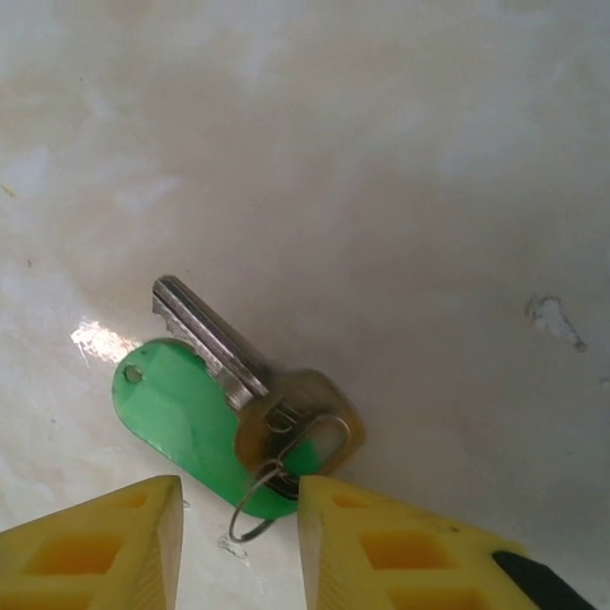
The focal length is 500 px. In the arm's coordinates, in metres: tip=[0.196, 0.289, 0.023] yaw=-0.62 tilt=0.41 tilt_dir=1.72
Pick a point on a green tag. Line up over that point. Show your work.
Green tag: at (181, 412)
Spot straight below the gripper: (255, 474)
Error right in the picture ≈ -0.016 m
Error up in the picture ≈ 0.012 m
Picture right, in the arm's axes = (cos(yaw), sin(yaw)) = (cos(-0.62), sin(-0.62)) = (0.814, -0.581)
Picture up, in the arm's axes = (-sin(yaw), cos(yaw)) = (0.581, 0.814)
Move = error right · picture right + error up · picture up = -0.016 · (0.814, -0.581) + 0.012 · (0.581, 0.814) = (-0.006, 0.019) m
New position = tip + move = (0.196, 0.289) + (-0.006, 0.019) = (0.190, 0.308) m
Distance to move = √((-0.006)² + 0.019²) = 0.01992 m
Lined up already (within 0.02 m)? 0.01992 < 0.02, so yes
